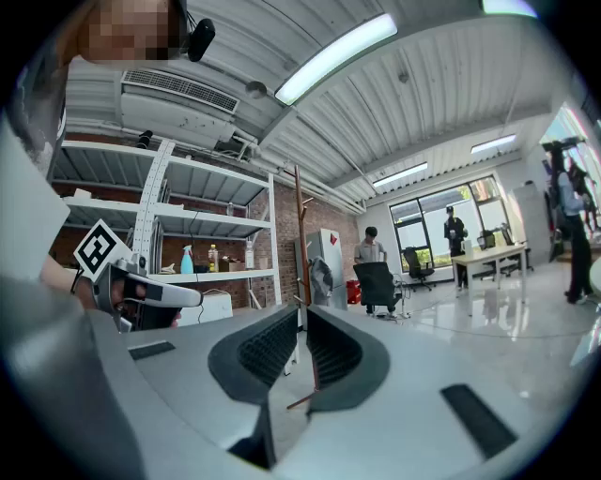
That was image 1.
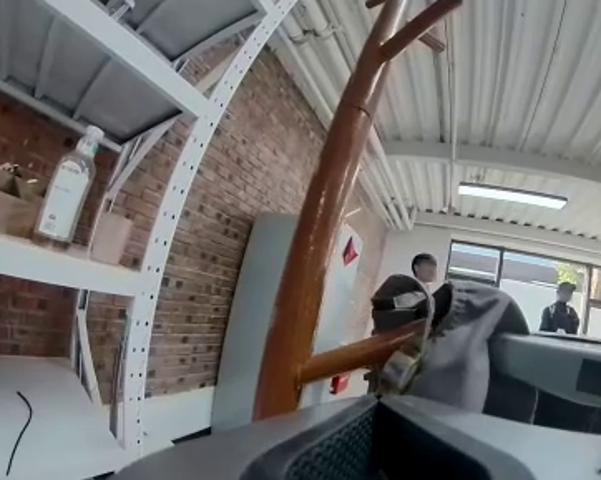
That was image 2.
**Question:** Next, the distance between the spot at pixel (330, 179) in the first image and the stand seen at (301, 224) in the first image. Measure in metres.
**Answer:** 2.69m

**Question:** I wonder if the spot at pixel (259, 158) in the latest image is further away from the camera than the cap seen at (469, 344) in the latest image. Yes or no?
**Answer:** yes

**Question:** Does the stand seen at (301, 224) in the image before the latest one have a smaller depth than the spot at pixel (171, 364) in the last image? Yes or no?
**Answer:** yes

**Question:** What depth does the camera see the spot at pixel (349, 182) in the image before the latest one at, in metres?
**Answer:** 2.91m

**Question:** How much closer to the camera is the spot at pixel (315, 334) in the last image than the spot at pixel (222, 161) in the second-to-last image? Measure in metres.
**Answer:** 1.49m

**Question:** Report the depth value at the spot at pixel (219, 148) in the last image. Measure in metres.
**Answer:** 1.42m

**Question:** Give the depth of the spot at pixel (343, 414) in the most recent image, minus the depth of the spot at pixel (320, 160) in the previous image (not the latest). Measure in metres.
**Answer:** -2.37m

